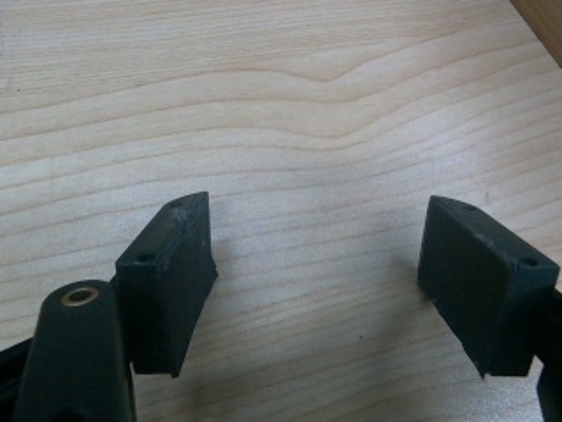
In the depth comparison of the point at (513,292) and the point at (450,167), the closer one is the point at (513,292).
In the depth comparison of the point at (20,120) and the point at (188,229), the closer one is the point at (188,229).
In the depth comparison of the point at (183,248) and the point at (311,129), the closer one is the point at (183,248).
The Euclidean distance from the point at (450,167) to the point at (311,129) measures 4.6 centimeters.
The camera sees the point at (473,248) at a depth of 7.3 centimeters.
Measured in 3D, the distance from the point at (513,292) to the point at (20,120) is 14.7 centimeters.
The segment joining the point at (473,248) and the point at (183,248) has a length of 5.6 centimeters.
